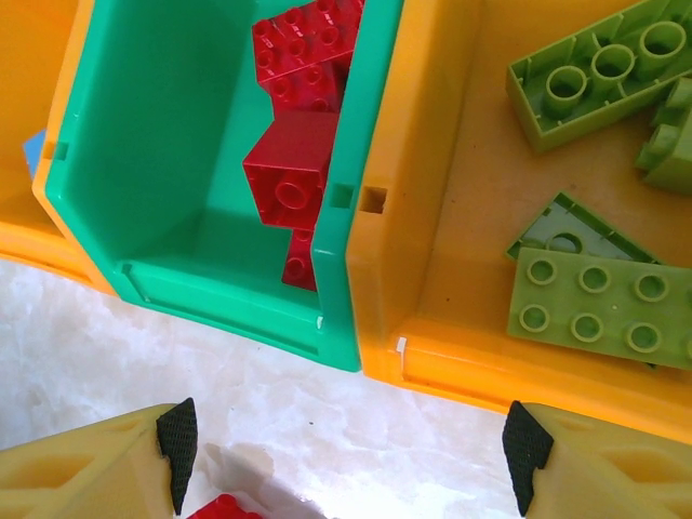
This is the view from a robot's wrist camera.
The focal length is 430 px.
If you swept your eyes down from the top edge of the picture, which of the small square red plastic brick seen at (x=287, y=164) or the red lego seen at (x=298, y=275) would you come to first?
the small square red plastic brick
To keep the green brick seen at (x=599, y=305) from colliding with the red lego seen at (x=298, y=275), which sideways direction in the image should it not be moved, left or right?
left
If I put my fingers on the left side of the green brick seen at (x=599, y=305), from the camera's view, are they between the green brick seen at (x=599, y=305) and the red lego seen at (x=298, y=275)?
yes
